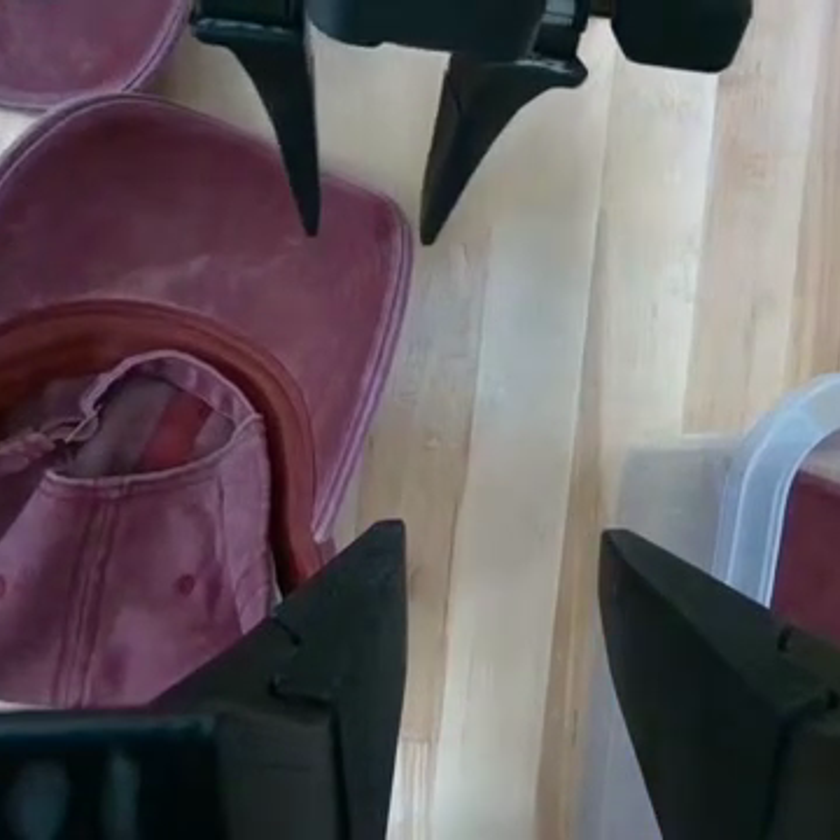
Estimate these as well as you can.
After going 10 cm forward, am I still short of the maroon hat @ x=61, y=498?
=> yes
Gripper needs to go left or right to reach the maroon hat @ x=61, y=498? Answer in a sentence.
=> To bring the tool in line with the maroon hat @ x=61, y=498, nudge it left.
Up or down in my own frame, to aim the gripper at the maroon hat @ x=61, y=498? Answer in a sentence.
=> In the gripper's own frame, the vertical direction toward the maroon hat @ x=61, y=498 is down.
